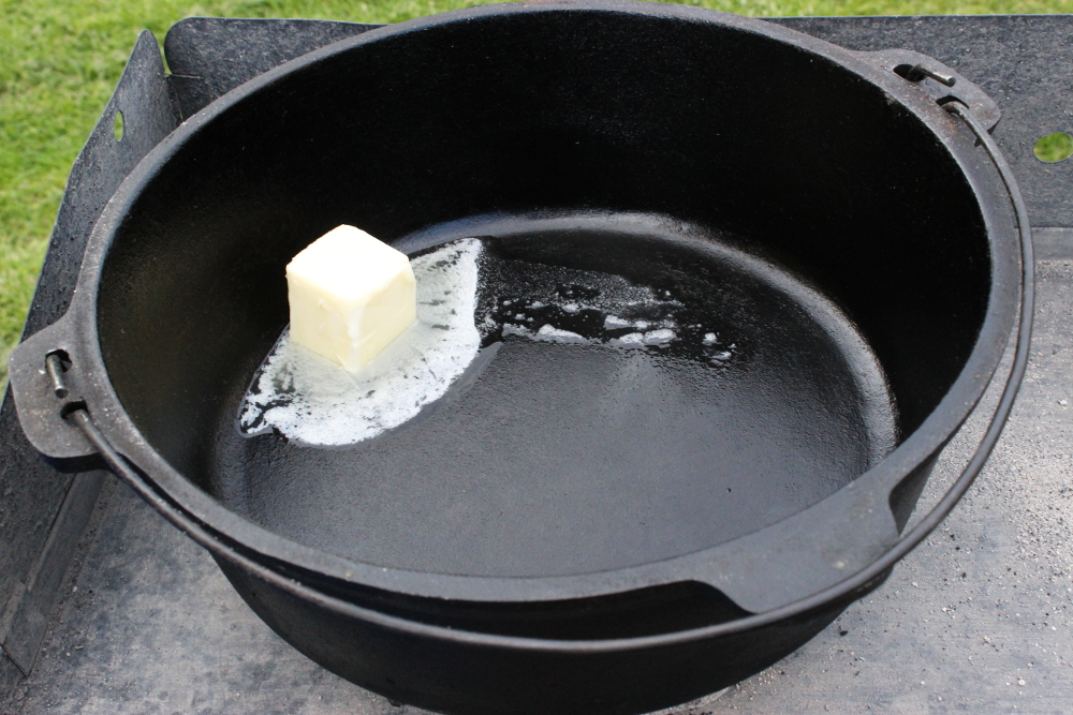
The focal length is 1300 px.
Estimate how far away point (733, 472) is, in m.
0.435
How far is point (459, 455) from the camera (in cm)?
44.1
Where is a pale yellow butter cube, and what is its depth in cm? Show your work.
Location: (350, 296)
Endpoints: (339, 363), (359, 229)
Span in the image = √((359 − 339)² + (363 − 229)²) = 135 px
Actual span ≈ 4.7 cm
Depth = focal length × actual span / span in the image = 1300 × 4.7 / 135 = 45.3 cm
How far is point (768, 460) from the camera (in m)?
0.440
